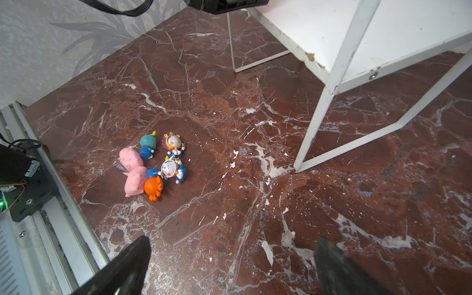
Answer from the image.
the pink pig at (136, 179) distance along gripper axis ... 163 mm
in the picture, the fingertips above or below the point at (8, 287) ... Above
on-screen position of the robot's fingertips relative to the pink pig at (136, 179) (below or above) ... Below
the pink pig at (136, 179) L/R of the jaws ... Left
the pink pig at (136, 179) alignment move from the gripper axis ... Left 150 mm, then down 79 mm
